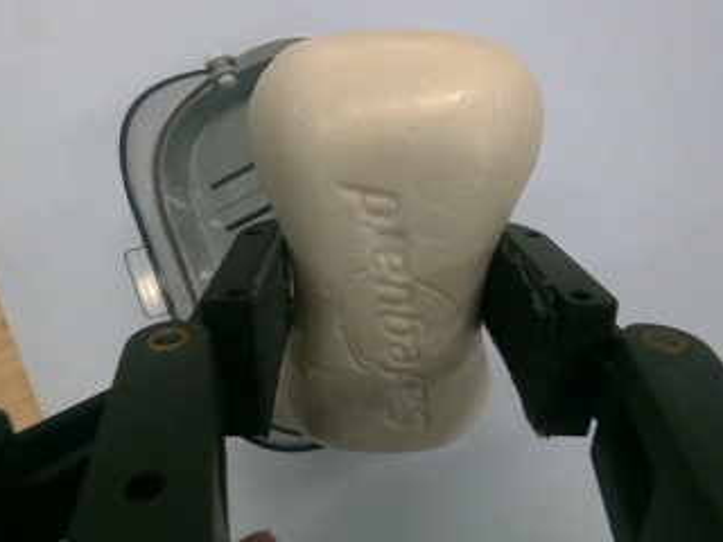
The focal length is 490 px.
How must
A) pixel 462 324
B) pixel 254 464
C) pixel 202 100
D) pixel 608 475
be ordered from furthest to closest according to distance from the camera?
1. pixel 254 464
2. pixel 202 100
3. pixel 462 324
4. pixel 608 475

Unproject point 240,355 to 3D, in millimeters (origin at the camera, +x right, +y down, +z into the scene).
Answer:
(-20, 14, 79)

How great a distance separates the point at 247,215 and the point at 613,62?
6.62 inches

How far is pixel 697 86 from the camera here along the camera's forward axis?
0.209 m

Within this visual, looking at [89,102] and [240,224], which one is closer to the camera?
[240,224]

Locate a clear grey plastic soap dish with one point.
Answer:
(184, 170)

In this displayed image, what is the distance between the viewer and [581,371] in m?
0.079

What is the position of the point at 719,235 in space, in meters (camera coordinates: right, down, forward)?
(0.147, -0.014, 0.202)

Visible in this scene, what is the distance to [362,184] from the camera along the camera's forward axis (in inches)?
3.40

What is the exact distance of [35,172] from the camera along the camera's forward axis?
0.642ft

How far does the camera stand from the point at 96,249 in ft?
0.633

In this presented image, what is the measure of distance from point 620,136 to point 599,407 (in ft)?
0.539

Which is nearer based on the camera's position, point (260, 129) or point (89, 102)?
point (260, 129)

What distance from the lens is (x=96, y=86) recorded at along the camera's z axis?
200mm

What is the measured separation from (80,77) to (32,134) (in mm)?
30

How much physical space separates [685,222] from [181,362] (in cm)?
21.0

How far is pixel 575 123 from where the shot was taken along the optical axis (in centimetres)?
20.5

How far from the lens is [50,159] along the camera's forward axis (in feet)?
0.645
